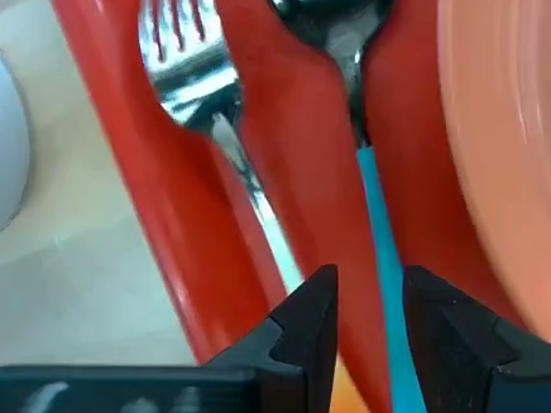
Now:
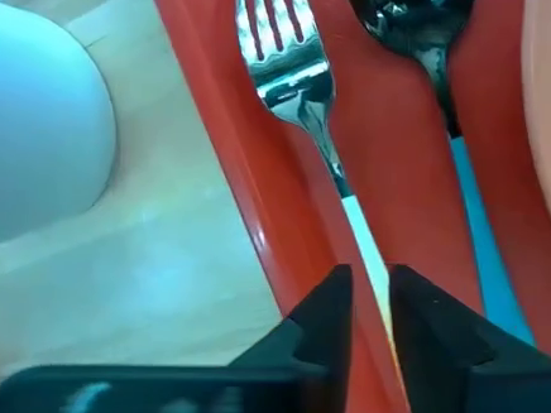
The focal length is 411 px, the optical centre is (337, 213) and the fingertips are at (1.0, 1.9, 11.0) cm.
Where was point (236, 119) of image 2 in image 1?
[144, 132]
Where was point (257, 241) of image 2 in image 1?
[166, 268]
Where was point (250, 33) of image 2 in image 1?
[152, 35]
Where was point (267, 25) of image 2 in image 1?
[169, 26]
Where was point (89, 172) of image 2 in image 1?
[1, 189]
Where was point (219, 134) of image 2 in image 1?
[124, 151]
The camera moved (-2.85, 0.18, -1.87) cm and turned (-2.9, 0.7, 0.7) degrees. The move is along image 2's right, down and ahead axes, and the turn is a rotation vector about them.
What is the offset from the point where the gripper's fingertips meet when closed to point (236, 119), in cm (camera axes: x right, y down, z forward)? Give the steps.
In image 1: (144, 132)
Lens distortion: small
With the camera's turn undone = (144, 132) rotated by (2.9, -0.7, -0.7) degrees = (134, 112)
Shift in x = 134 − 236 = -102 px
Pixels from centre = 134 − 337 = -203 px
Depth = (focal length × move right − pixels from centre × move ahead) ÷ shift = (411 × (-2.85) − (-203) × (-1.87)) ÷ (-102) = (-1171.35 − 379.61) ÷ (-102) = -1550.96 ÷ (-102) = 15.2 cm
Right of the camera = (x − centre x) × depth ÷ focal length = (236 − 337) × 15.2 ÷ 411 = -3.7 cm
Down from the camera = (y − centre y) × depth ÷ focal length = (119 − 213) × 15.2 ÷ 411 = -3.5 cm
Offset = (right, down, depth) − fingertips = (-3.7, -3.5, 15.2) − (1.0, 1.9, 11.0) = (-4.7, -5.4, 4.2) cm
Between the fingers? no
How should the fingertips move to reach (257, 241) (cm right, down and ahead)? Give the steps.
In image 1: (166, 268)
Lens distortion: small
With the camera's turn undone = (166, 268) rotated by (2.9, -0.7, -0.7) degrees = (162, 249)
Shift in x = 162 − 257 = -95 px
Pixels from centre = 162 − 337 = -175 px
Depth = (focal length × move right − pixels from centre × move ahead) ÷ shift = (411 × (-2.85) − (-175) × (-1.87)) ÷ (-95) = (-1171.35 − 327.25) ÷ (-95) = -1498.6 ÷ (-95) = 15.8 cm
Right of the camera = (x − centre x) × depth ÷ focal length = (257 − 337) × 15.8 ÷ 411 = -3.1 cm
Down from the camera = (y − centre y) × depth ÷ focal length = (241 − 213) × 15.8 ÷ 411 = 1.1 cm
Offset = (right, down, depth) − fingertips = (-3.1, 1.1, 15.8) − (1.0, 1.9, 11.0) = (-4.1, -0.8, 4.8) cm
Between the fingers? no
